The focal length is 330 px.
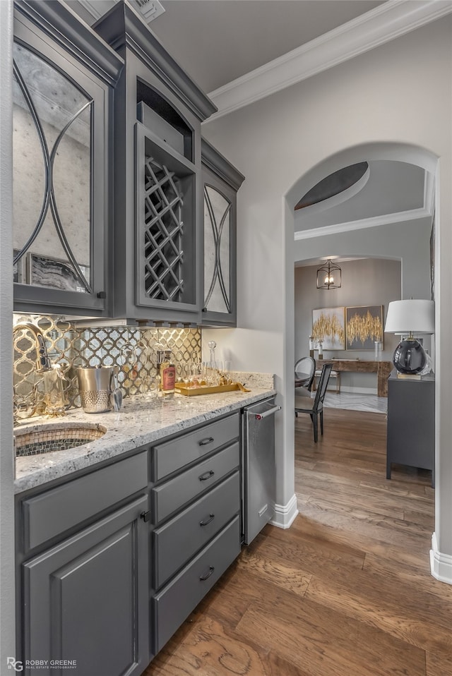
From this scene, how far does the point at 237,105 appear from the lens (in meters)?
2.46

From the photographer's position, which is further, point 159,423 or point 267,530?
point 267,530

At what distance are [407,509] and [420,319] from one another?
1551mm

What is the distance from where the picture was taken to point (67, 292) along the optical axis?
1319 millimetres

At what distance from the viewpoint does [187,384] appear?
216cm

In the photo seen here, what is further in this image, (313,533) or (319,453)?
(319,453)

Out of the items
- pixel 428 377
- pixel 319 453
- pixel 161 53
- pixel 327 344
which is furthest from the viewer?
pixel 327 344

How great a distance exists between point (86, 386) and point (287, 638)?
1.42 metres

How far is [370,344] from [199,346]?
5.91 metres

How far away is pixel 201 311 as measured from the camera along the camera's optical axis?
204 cm

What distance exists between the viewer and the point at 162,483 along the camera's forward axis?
4.23ft

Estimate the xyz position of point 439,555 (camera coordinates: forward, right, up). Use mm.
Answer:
(1819, 1188, -1212)

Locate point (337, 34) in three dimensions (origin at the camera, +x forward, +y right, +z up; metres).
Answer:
(2.02, 0.69, 1.87)

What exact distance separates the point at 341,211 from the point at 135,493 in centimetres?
525

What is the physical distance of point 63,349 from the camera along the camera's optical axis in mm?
1630

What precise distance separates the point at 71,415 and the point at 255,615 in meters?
1.28

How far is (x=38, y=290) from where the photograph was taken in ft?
3.99

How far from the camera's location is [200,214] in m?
2.02

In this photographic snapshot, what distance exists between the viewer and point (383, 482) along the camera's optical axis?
9.71 feet

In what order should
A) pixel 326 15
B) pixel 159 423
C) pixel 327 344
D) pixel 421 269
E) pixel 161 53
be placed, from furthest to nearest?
pixel 327 344 > pixel 421 269 > pixel 326 15 > pixel 161 53 > pixel 159 423

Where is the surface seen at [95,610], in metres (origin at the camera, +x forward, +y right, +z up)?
(0.99, -0.39, -0.82)

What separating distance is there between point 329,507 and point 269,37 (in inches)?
129
